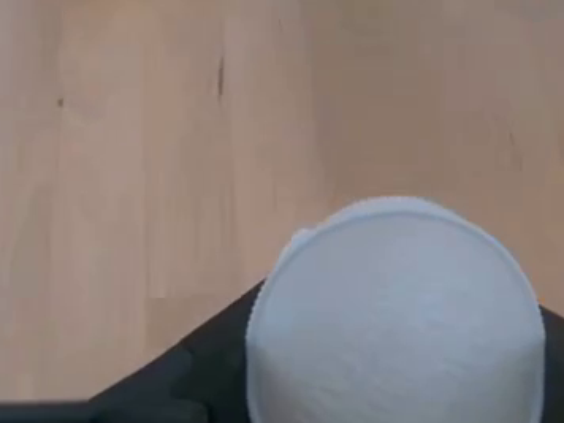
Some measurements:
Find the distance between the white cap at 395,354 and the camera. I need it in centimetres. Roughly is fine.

6

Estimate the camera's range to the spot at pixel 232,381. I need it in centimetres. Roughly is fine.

7

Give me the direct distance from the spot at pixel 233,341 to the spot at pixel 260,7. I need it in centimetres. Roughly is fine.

28

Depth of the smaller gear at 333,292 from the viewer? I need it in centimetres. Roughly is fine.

not in this picture

